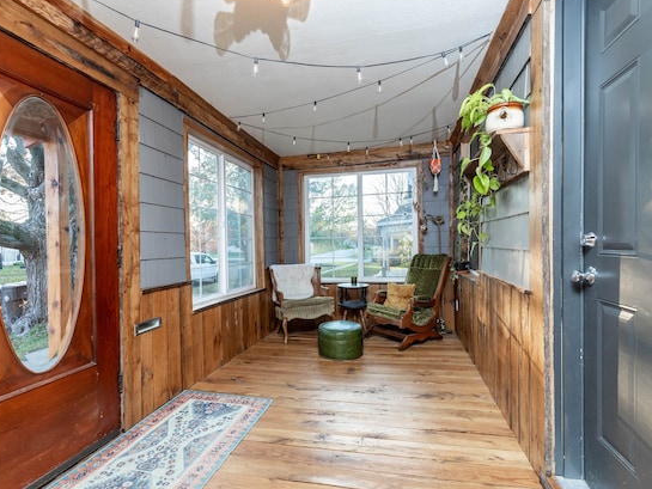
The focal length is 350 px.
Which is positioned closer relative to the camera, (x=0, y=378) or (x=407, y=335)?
(x=0, y=378)

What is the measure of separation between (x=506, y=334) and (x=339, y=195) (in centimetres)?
337

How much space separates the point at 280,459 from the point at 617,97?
227 cm

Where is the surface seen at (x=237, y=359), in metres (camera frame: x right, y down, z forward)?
(-0.93, 1.20, 3.63)

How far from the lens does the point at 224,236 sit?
150 inches

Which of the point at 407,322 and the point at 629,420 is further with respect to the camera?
the point at 407,322

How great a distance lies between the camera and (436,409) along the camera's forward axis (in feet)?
8.23

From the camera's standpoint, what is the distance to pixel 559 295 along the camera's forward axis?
1.64 meters

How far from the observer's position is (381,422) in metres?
2.32

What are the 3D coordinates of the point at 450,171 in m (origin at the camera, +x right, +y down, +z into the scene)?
(1.64, -0.97, 4.80)

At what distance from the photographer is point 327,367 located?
335 centimetres

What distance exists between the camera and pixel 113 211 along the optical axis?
2169 millimetres

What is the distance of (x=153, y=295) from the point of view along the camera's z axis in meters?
2.49

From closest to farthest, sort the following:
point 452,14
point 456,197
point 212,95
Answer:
point 452,14, point 212,95, point 456,197

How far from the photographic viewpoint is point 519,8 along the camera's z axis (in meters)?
1.98

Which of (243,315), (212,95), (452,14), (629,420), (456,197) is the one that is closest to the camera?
(629,420)

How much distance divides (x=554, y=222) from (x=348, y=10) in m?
1.56

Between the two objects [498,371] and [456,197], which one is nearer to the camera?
[498,371]

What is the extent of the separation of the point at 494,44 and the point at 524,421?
231 centimetres

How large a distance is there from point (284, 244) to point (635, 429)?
4.44 metres

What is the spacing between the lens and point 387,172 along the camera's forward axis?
5.11 metres

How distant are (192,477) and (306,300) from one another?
8.77 ft

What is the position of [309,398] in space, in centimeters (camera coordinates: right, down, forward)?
(-13, 118, 268)
